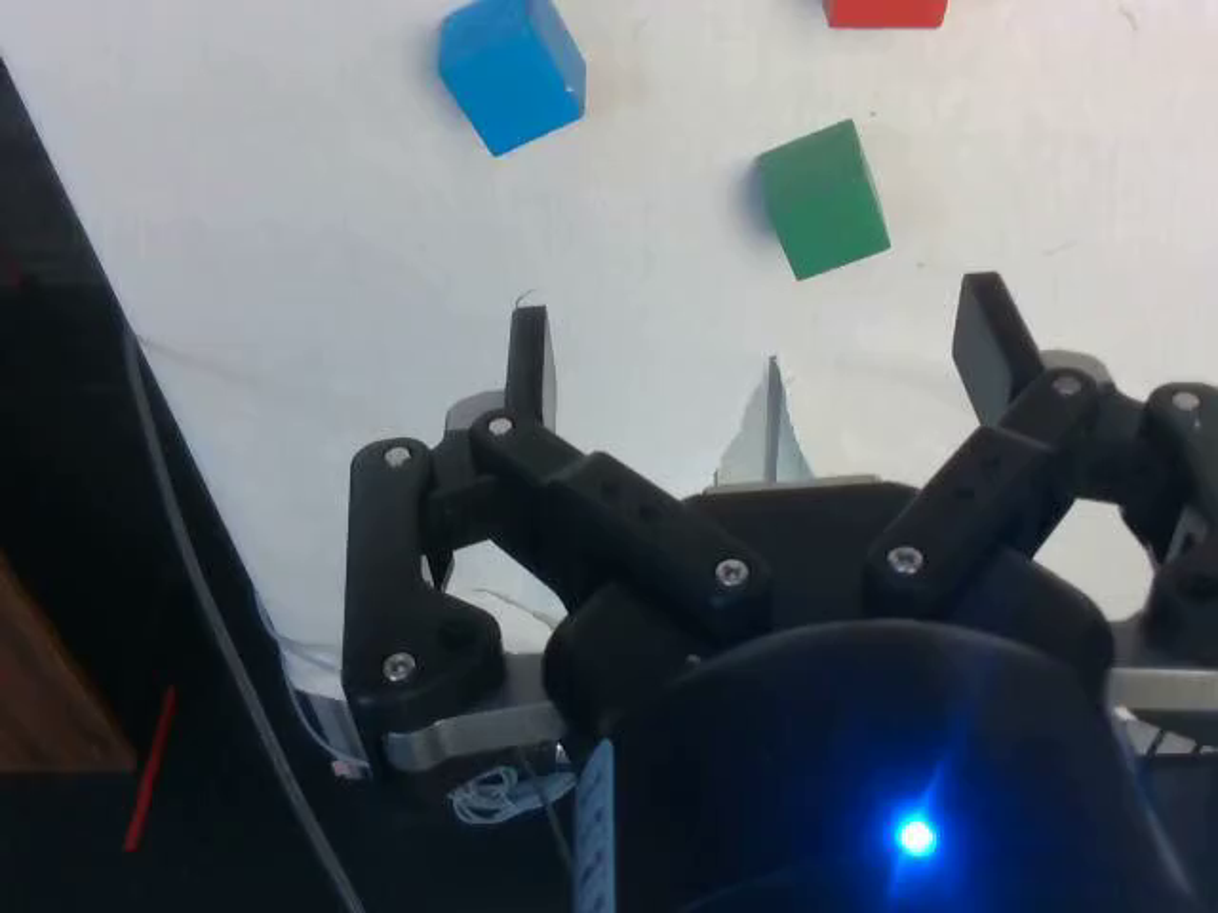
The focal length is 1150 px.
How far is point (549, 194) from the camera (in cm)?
61.9
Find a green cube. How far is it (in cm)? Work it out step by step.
Location: (823, 200)
Edges: (801, 137), (843, 263)
Span in pixels = sqrt((843 - 801)^2 + (263 - 137)^2) = 133 px
Physical span ≈ 6.8 cm
Distance = focal length * physical span / span in pixels = 1150 * 6.8 / 133 = 58.8 cm
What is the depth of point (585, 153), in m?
0.600
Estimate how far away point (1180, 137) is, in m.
0.594
